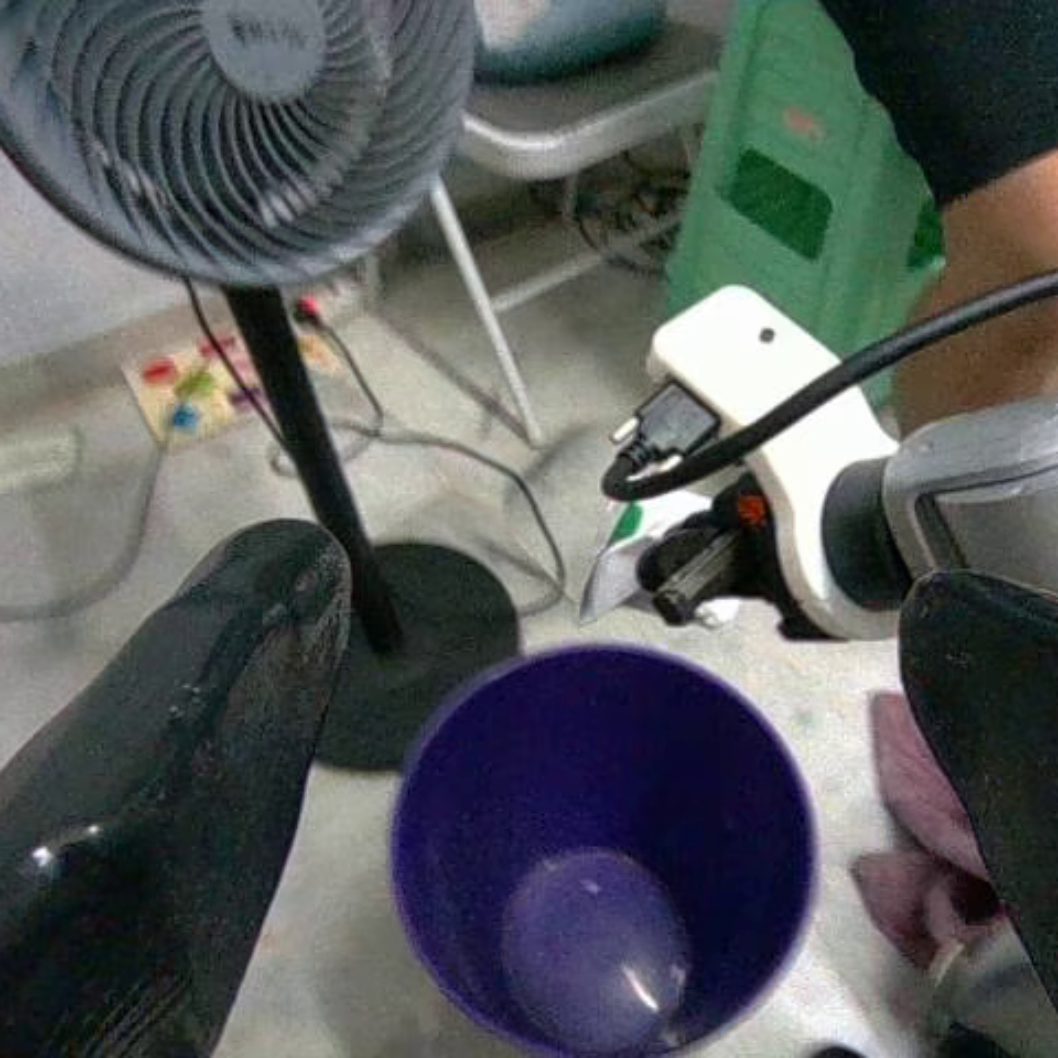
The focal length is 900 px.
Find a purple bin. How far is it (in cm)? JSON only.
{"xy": [605, 847], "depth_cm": 80.7}
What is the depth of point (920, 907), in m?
0.76
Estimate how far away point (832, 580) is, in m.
0.26
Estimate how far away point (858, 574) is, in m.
0.25
